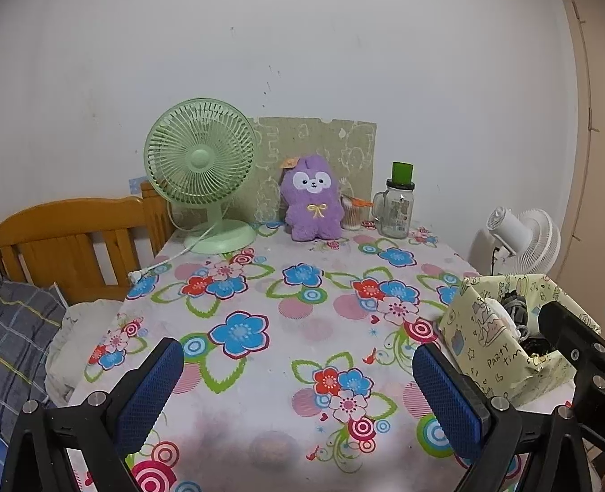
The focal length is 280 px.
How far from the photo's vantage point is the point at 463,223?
2.784 feet

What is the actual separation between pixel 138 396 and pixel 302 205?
0.584 metres

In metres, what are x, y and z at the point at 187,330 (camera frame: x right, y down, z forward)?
(-0.164, 0.118, 0.355)

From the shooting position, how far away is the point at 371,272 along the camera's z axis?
0.517m

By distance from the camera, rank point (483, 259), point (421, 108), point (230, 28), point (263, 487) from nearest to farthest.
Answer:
point (263, 487)
point (230, 28)
point (421, 108)
point (483, 259)

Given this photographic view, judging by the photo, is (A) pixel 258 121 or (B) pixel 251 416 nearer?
(B) pixel 251 416

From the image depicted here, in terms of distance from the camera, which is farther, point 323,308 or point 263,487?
point 323,308

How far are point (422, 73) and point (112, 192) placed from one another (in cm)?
95.1

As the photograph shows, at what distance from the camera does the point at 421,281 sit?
1.608 feet

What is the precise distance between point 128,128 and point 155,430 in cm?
71.3

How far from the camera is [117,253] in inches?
27.24

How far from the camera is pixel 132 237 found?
2.303ft

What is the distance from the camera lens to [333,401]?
262mm

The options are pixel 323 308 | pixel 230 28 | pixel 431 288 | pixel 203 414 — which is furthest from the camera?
pixel 230 28

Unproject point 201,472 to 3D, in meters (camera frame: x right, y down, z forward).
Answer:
(-0.091, 0.203, 0.175)

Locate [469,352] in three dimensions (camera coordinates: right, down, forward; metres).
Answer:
(0.200, 0.124, 0.269)

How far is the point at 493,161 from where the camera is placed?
2.500ft

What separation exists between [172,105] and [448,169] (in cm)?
81.5

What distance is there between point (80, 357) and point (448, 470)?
0.570 meters

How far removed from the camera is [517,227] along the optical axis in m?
0.679

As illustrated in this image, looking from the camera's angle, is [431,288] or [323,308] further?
[431,288]

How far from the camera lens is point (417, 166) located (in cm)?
75.0

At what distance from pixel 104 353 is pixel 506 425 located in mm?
421
